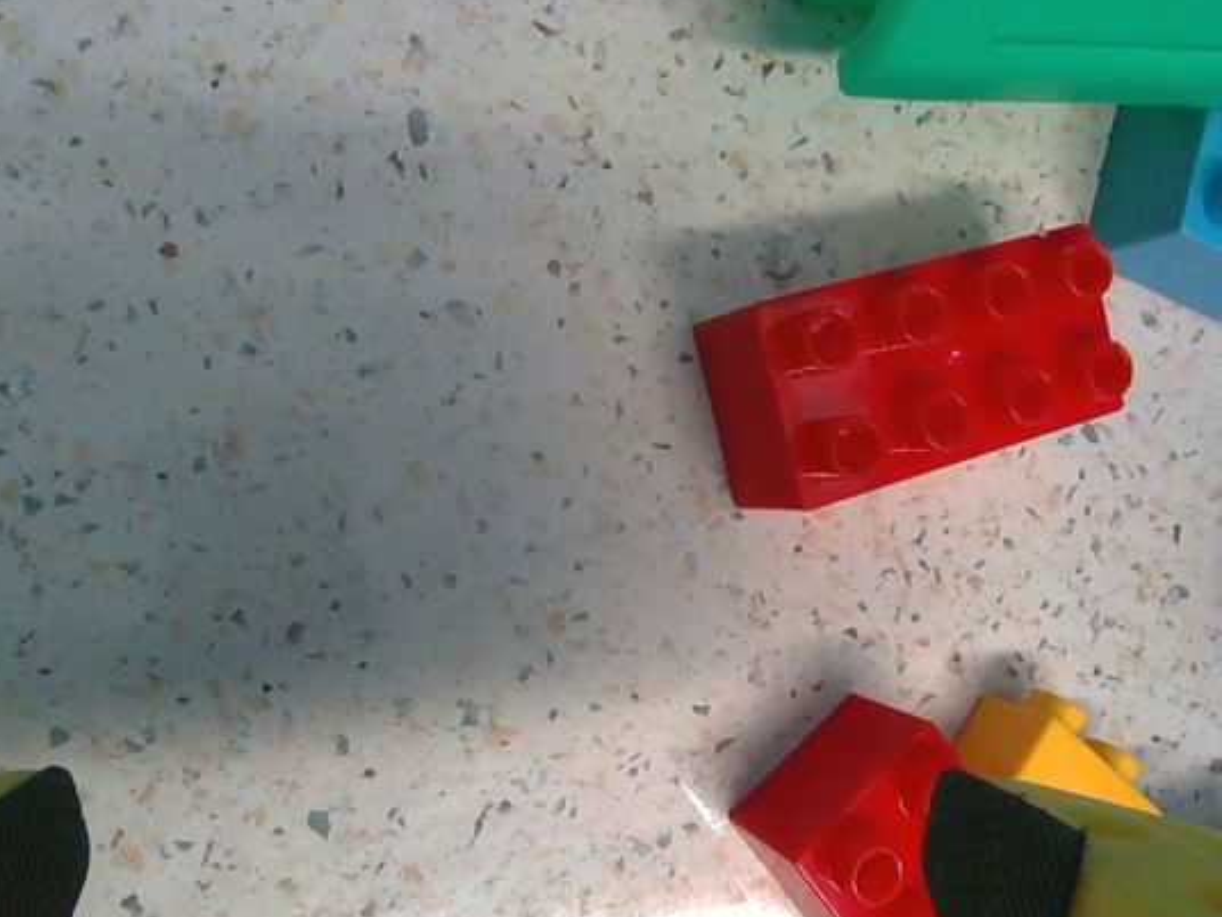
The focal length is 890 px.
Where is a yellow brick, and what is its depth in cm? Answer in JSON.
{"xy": [1040, 749], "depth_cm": 14.7}
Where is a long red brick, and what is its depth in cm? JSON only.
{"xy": [915, 370], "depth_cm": 13.4}
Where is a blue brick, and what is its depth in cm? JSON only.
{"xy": [1166, 204], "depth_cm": 15.2}
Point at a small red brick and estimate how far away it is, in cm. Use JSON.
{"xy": [856, 836], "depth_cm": 13.2}
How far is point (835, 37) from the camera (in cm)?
15.2
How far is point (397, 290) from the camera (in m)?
0.133
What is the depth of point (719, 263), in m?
0.147
